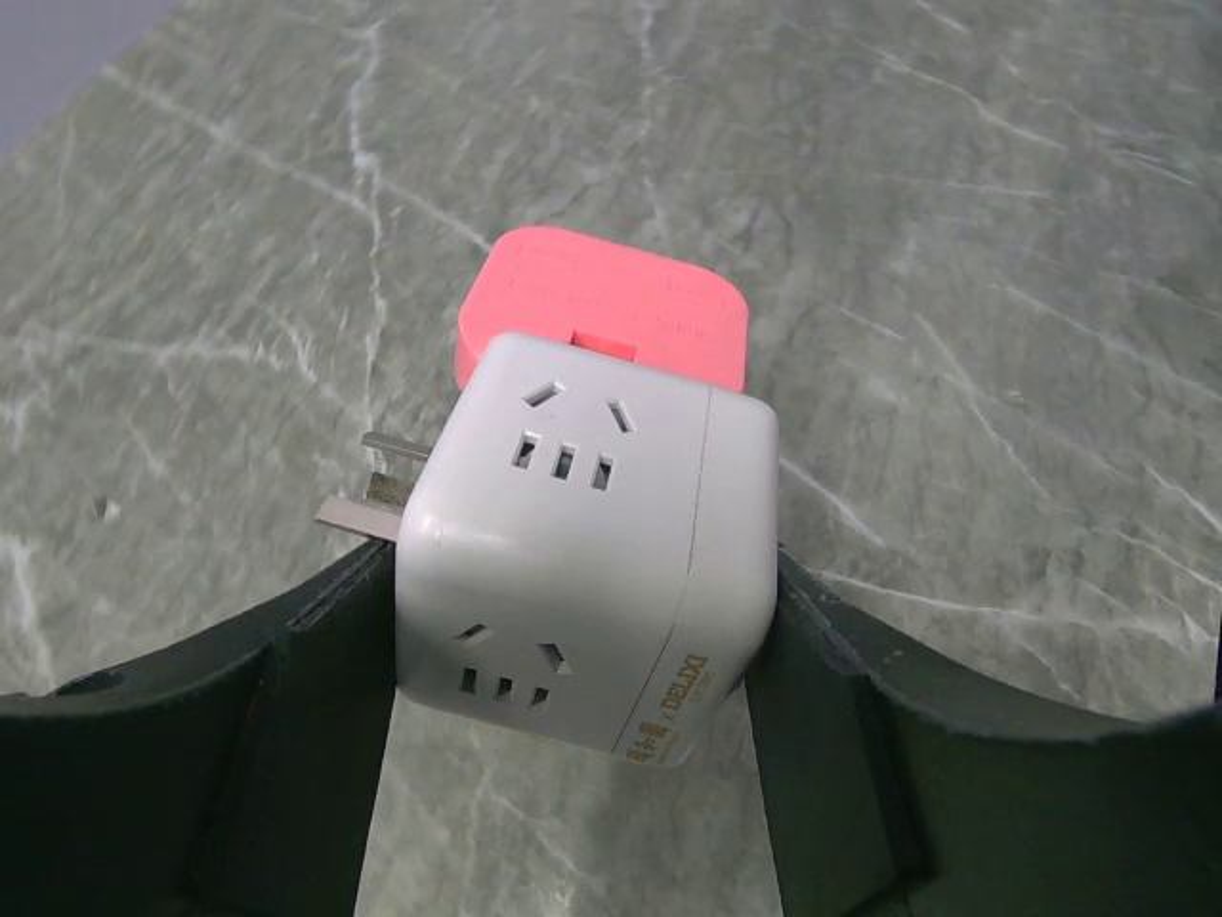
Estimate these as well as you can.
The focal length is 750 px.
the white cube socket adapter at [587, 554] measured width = 5.6 cm.
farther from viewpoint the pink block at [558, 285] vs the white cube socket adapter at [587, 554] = The pink block.
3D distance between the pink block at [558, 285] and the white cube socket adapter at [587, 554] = 8.7 cm.
